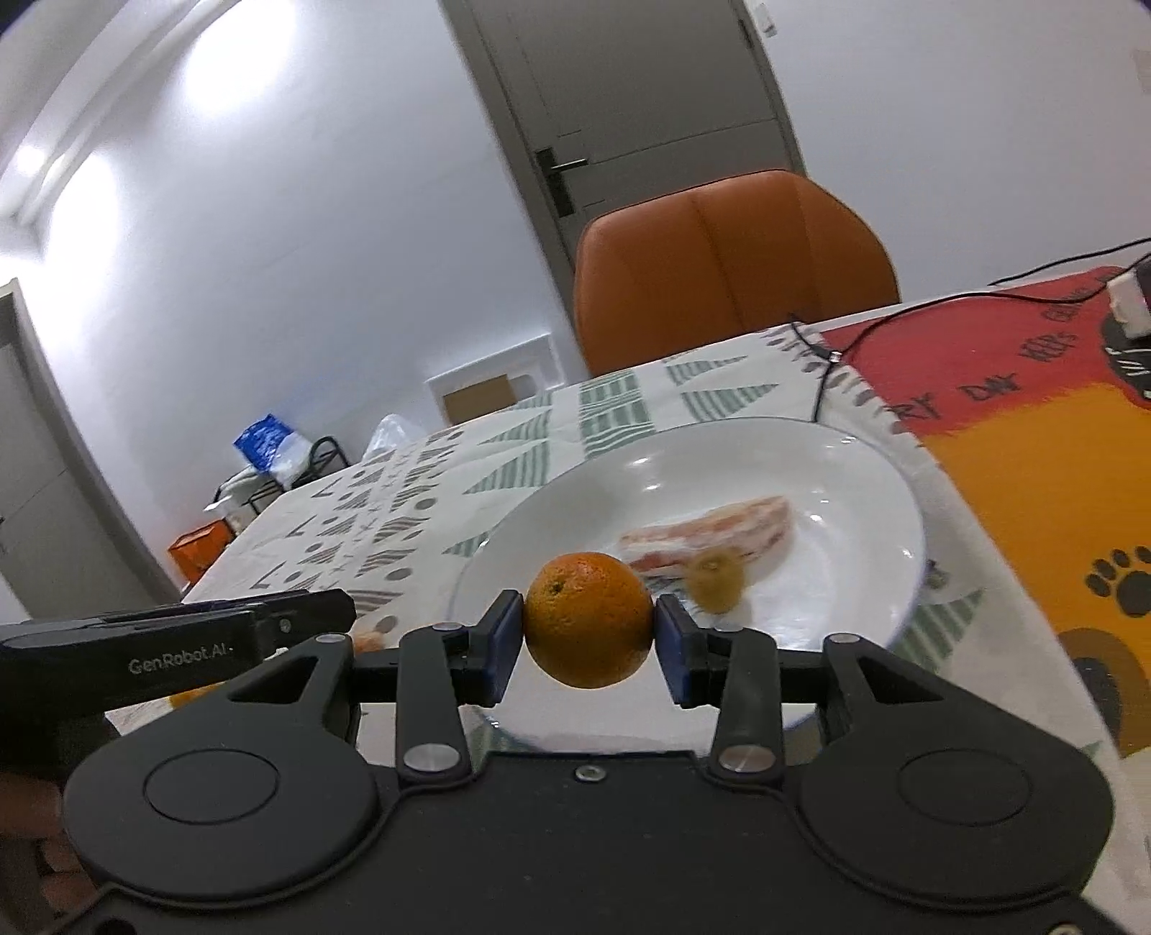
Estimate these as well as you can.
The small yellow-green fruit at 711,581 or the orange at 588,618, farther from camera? The small yellow-green fruit
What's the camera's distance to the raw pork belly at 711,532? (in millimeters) 238 millimeters
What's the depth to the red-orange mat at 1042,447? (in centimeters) 22.9 centimeters
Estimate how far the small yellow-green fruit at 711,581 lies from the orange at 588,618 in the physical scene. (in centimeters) 10.3 centimeters
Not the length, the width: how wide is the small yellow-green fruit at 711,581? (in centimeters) 2.7 centimeters
